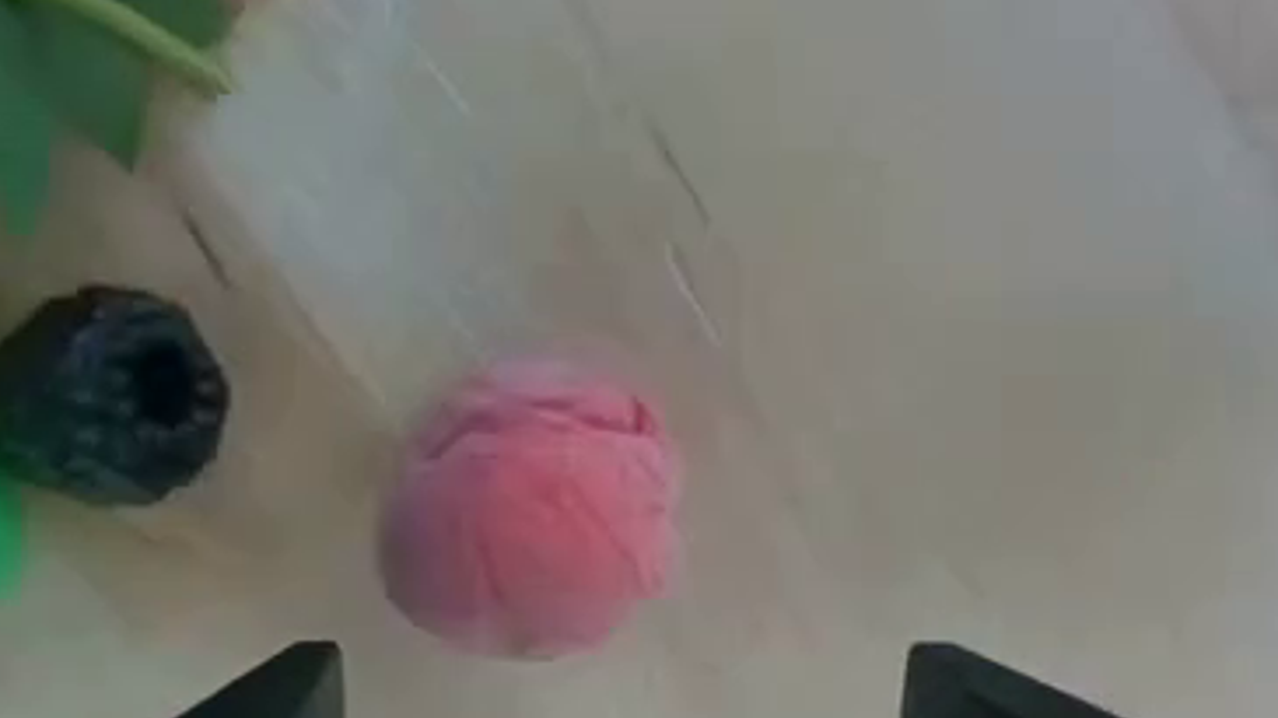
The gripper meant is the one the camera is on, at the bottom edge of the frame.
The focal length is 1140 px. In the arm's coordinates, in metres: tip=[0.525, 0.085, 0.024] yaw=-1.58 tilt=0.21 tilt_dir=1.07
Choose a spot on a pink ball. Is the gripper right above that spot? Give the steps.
Pink ball: pixel (533, 502)
Where the gripper would land: (677, 611)
Gap right in the picture ≈ -0.011 m
Gap up in the picture ≈ 0.019 m
Picture right, in the arm's axes = (cos(yaw), sin(yaw)) = (cos(-1.58), sin(-1.58)) = (-0.009, -1.000)
Picture up, in the arm's axes = (-sin(yaw), cos(yaw)) = (1.000, -0.009)
Move = gap right × picture right + gap up × picture up = -0.011 × (-0.009, -1.000) + 0.019 × (1.000, -0.009) = (0.019, 0.011) m
Goal = tip + move = (0.525, 0.085) + (0.019, 0.011) = (0.544, 0.096) m
Distance to move = √(0.019² + 0.011²) = 0.022 m
Lined up (within 0.02 m)? 0.022 ≥ 0.02, so no
